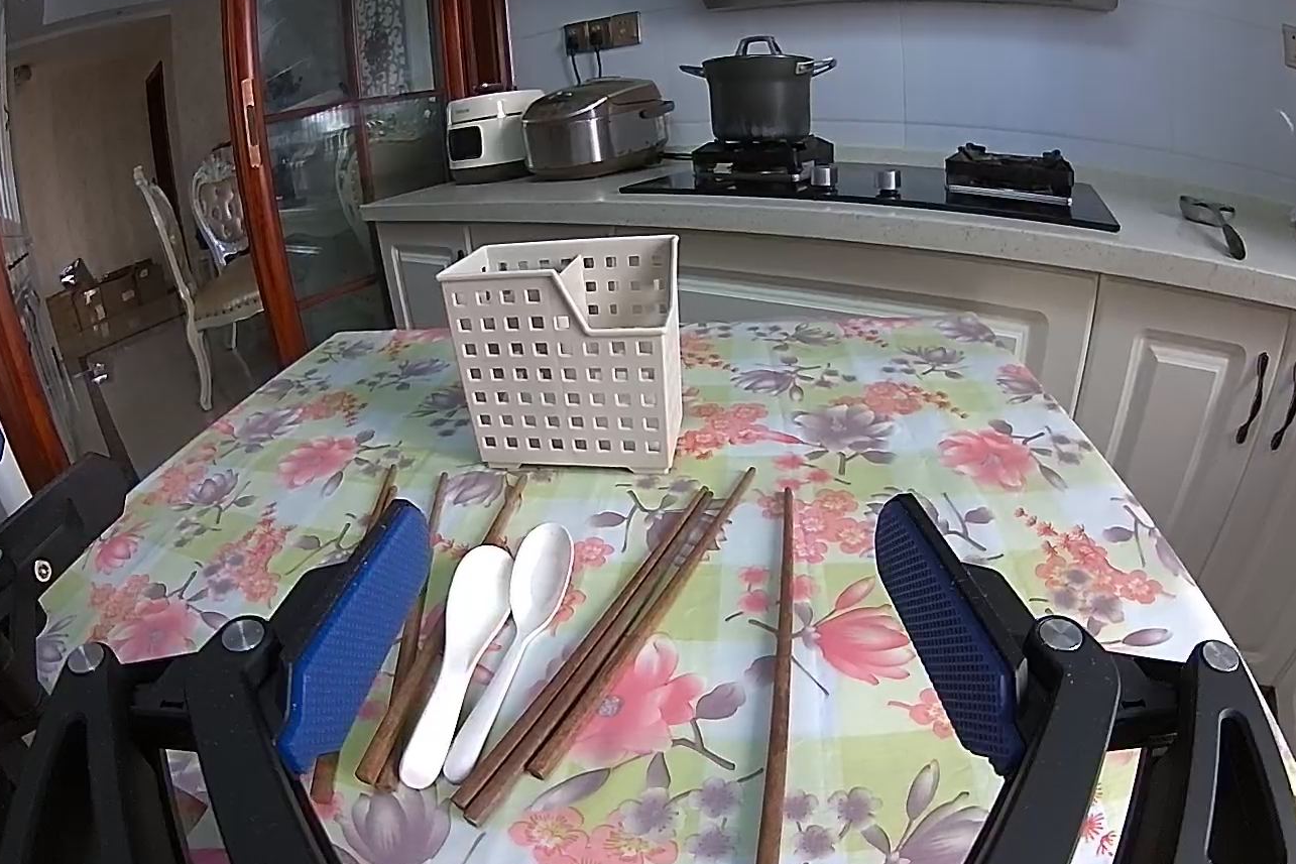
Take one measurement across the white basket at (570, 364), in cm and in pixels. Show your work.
Physical size ≈ 16.4 cm
Opposite edges: (557, 240), (564, 466)
Apparent size = √((564 - 557)² + (466 - 240)²) = 226 px
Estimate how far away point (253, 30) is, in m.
1.145
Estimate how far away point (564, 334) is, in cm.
39.2
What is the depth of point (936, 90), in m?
1.147
